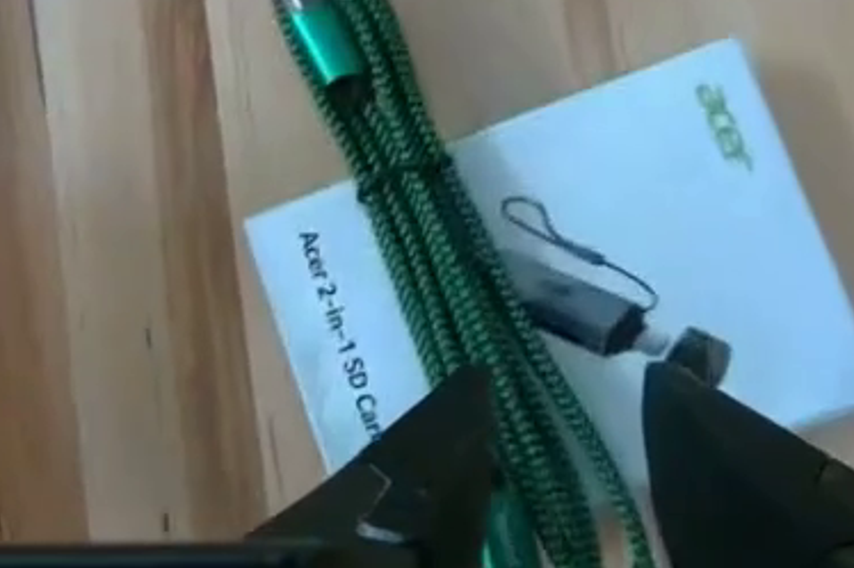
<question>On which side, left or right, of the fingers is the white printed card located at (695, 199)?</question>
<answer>right</answer>
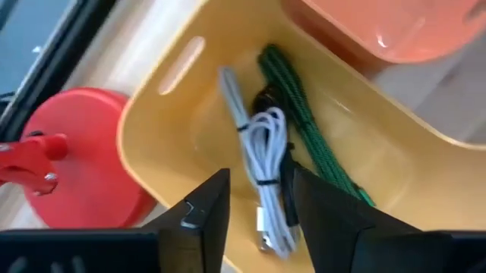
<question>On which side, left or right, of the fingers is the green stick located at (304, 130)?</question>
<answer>right</answer>
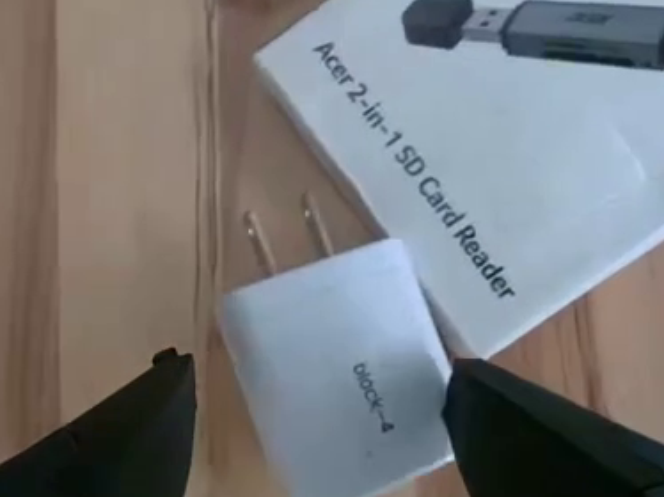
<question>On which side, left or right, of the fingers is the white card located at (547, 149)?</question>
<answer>right</answer>
